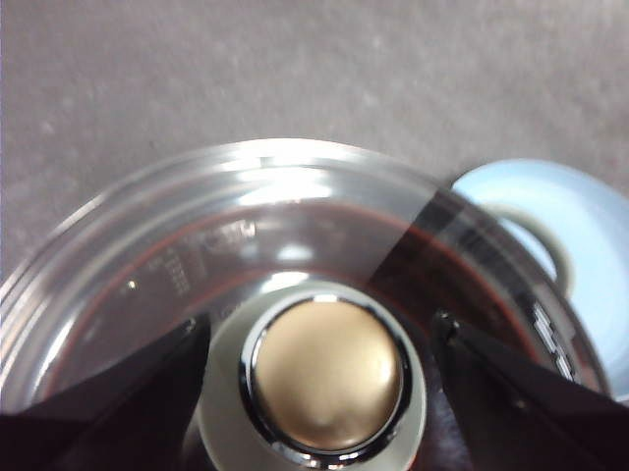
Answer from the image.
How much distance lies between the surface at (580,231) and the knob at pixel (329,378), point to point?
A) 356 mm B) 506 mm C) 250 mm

A

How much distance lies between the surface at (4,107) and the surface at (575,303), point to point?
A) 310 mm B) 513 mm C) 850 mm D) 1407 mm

B

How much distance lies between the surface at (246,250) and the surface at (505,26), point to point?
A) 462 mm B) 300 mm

A

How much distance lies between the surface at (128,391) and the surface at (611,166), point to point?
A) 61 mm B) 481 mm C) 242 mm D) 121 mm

B

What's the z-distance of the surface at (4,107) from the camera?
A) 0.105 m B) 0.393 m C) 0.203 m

B

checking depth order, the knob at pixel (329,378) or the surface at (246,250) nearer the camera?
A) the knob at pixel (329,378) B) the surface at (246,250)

A

